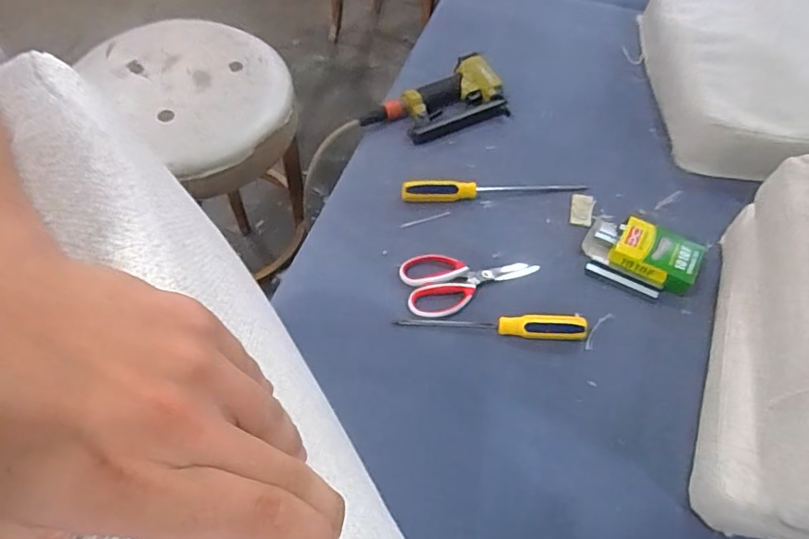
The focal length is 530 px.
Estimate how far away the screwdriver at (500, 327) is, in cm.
69.4
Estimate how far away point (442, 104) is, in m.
0.876
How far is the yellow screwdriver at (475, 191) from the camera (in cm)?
81.2
